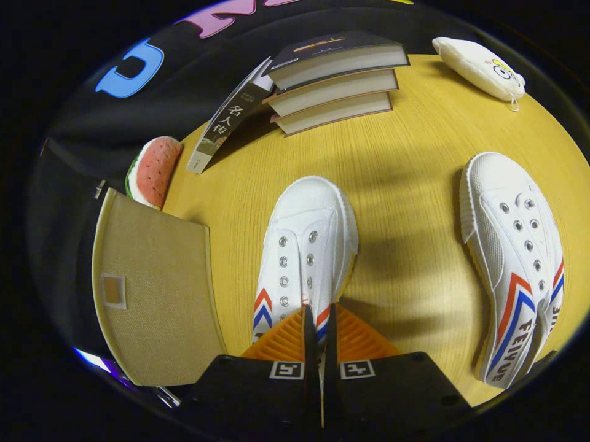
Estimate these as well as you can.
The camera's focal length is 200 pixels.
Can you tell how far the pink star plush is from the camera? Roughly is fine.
This photo doesn't show any pink star plush.
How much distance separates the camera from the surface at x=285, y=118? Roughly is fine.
approx. 251 millimeters
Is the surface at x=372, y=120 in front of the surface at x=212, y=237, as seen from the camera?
yep
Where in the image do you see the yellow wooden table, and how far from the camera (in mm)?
x=415, y=185, 166 millimeters
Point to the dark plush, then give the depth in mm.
This photo doesn't show any dark plush.
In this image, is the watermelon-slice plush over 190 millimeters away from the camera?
yep
